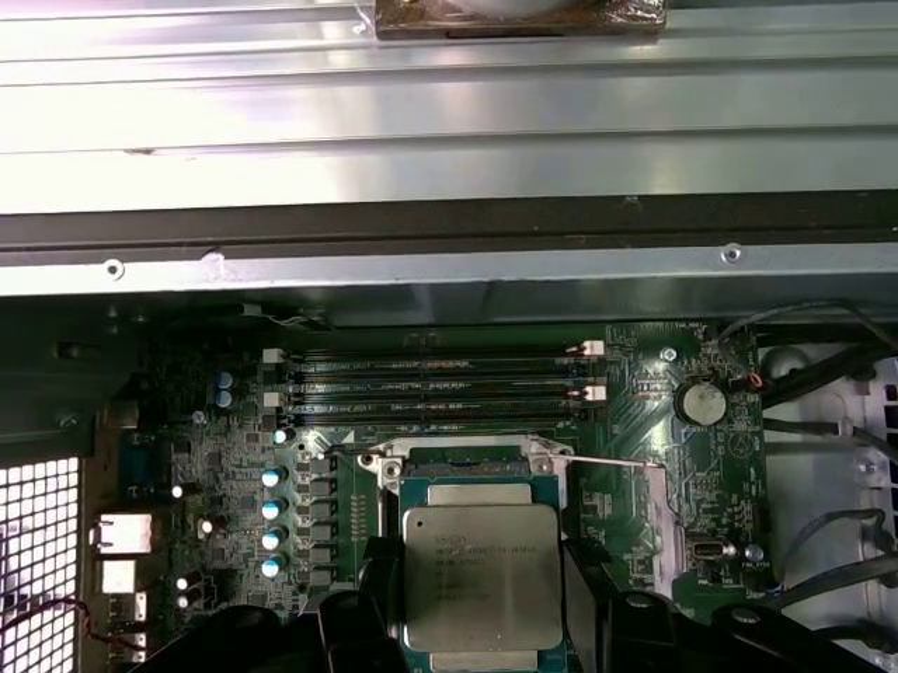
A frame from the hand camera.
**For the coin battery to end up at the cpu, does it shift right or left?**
left

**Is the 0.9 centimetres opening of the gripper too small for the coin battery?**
Yes

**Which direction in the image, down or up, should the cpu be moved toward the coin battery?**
up

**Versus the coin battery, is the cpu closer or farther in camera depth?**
closer

